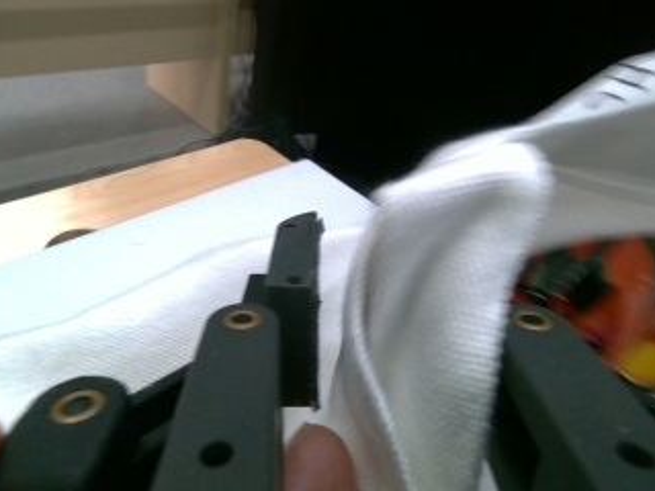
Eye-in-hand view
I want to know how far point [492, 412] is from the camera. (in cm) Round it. ~7 cm
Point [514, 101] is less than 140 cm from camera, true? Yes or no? yes
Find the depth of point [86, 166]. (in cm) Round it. ~158 cm
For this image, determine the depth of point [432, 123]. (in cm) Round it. ~122 cm
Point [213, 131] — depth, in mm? ~1910 mm
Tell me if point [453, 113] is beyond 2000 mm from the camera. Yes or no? no
